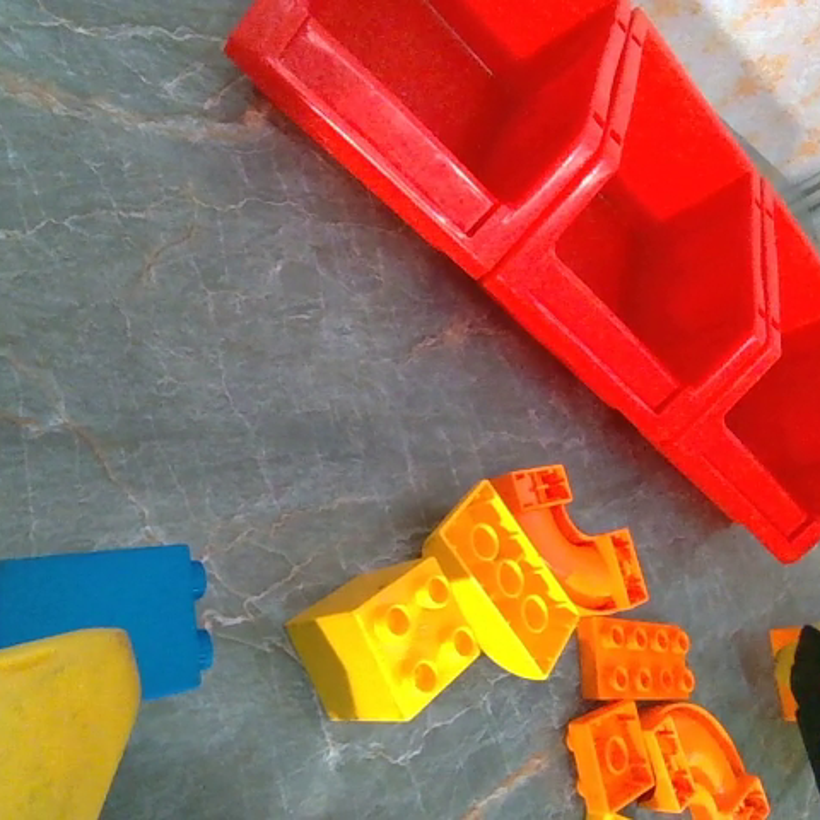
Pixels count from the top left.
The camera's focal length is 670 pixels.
(1) Is the target, the blue block located at x=86, y=607, left or right of where the fingers are?
Solution: left
